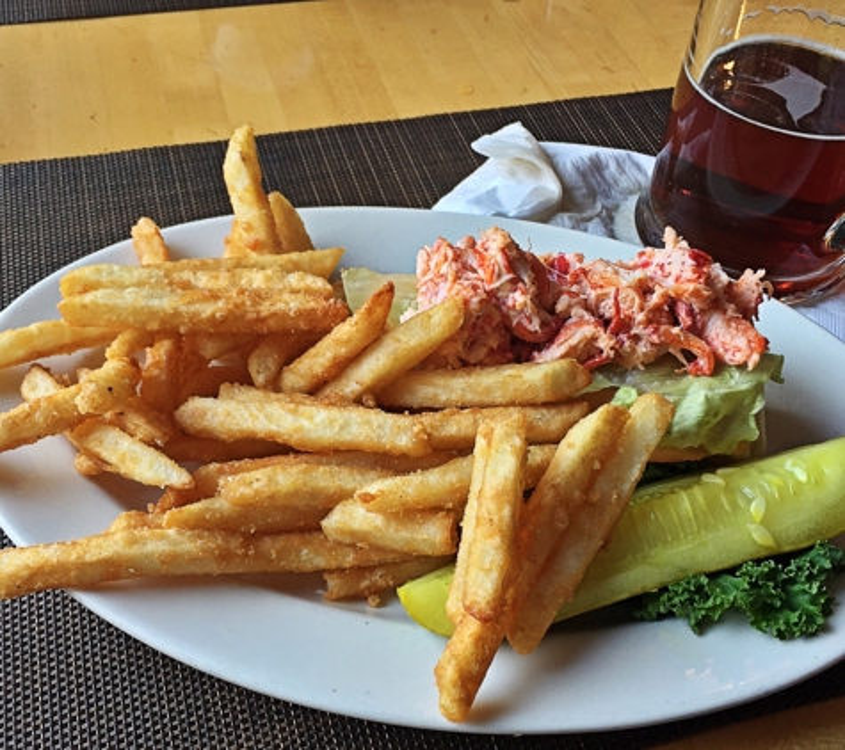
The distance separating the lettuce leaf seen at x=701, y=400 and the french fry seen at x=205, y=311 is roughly 16.9 cm.
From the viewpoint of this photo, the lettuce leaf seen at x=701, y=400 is 48.2 cm away.
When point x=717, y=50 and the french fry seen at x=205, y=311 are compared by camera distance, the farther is point x=717, y=50.
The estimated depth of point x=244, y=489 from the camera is 42.6 cm.
